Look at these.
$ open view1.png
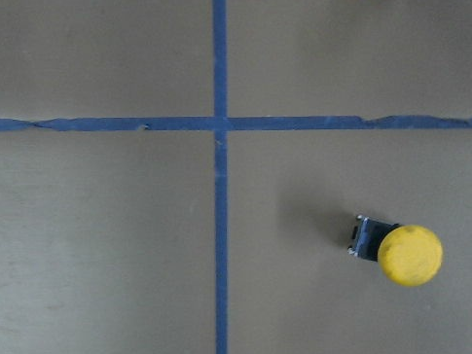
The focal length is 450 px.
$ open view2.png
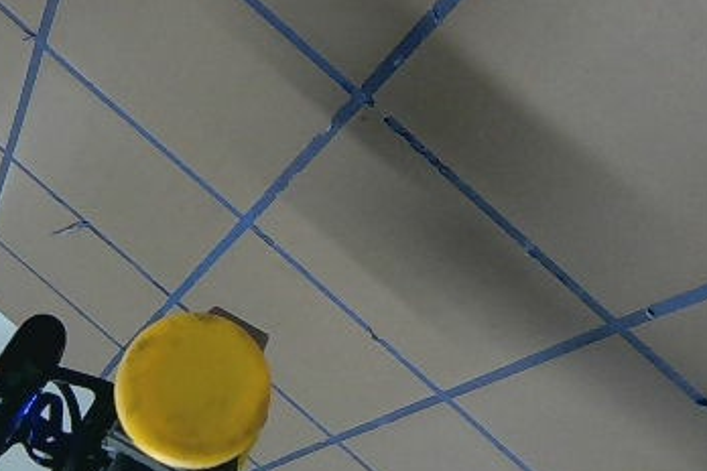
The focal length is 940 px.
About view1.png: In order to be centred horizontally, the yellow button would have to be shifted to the left.
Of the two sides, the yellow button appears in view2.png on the left.
